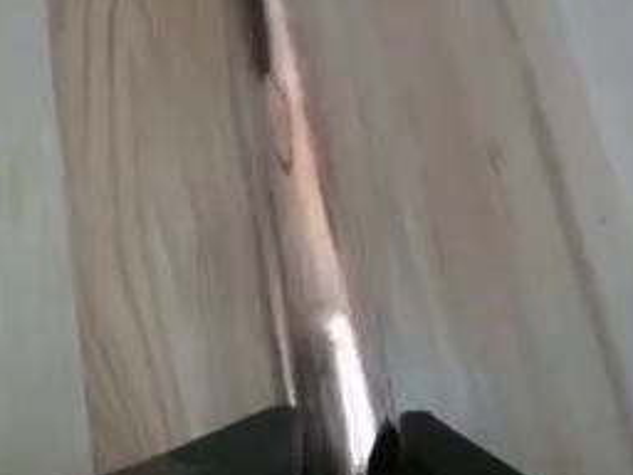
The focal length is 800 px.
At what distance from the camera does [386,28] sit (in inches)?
4.56

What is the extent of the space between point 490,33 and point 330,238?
0.039 m

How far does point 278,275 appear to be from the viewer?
103 mm

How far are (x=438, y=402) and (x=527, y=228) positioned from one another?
0.026 m

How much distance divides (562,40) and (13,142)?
7.7 cm

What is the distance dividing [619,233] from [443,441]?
0.039 metres

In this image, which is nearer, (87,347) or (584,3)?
(87,347)

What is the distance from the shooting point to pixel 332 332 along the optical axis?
0.332 ft

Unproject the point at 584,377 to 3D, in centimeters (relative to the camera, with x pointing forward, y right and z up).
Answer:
(10.3, 3.4, -1.8)

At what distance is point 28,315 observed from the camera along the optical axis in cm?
9.6

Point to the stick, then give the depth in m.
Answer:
(295, 231), 0.105 m

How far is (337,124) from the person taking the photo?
0.110 m

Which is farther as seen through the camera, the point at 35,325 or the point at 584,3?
the point at 584,3

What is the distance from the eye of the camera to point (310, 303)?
0.335 ft

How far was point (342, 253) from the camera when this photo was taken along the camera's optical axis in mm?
105

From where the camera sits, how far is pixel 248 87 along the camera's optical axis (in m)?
0.110

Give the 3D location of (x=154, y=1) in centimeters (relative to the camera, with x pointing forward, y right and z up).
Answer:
(11.3, -2.3, 3.2)
